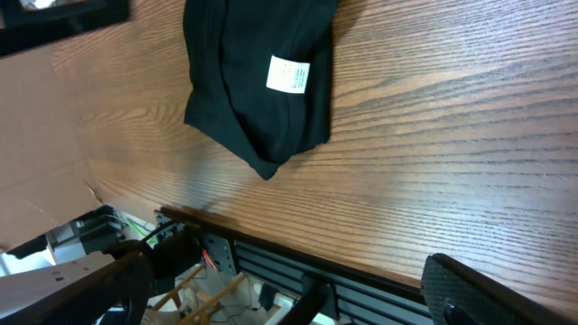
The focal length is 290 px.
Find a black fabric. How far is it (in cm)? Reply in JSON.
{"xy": [267, 123], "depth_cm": 32.2}
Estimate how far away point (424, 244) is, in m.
0.271
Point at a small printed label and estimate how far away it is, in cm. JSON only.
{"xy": [287, 71], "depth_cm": 24.1}
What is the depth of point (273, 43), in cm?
28.6
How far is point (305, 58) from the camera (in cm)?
25.1
